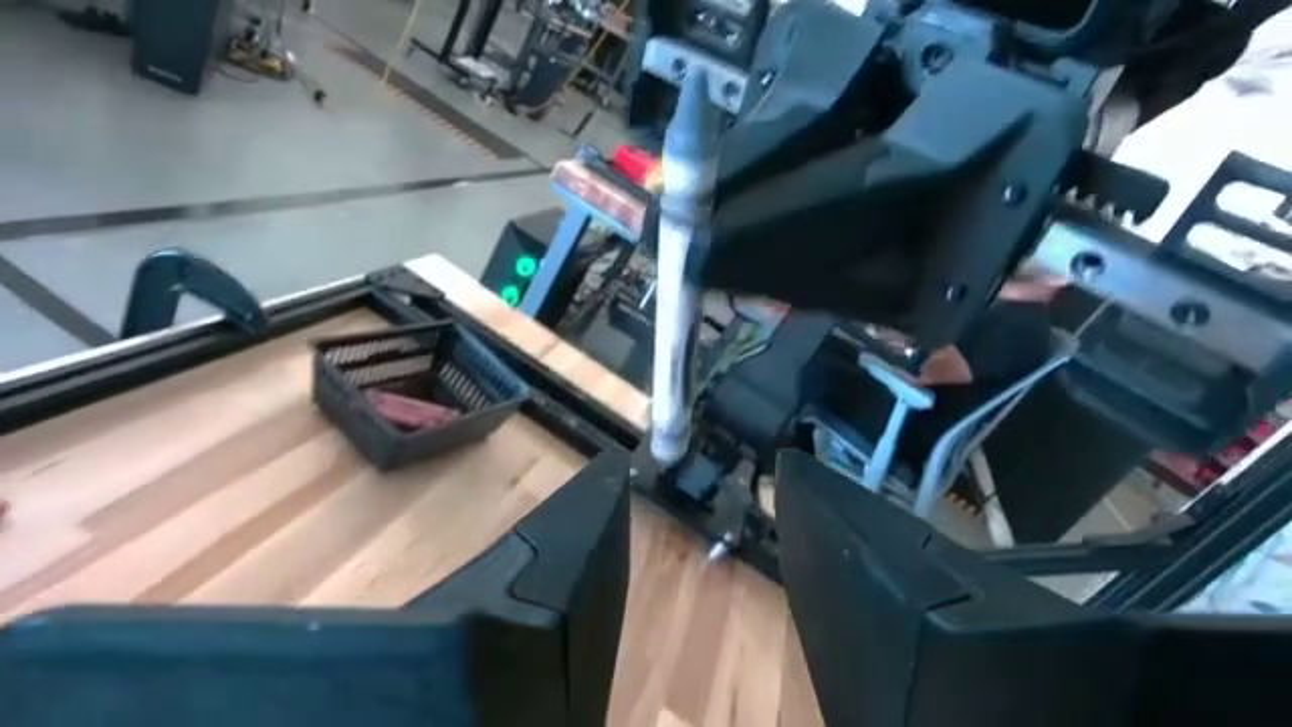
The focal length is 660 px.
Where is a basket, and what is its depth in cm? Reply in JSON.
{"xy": [424, 362], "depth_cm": 59.8}
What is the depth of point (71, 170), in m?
2.120
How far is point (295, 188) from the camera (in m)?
2.851
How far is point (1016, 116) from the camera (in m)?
0.127
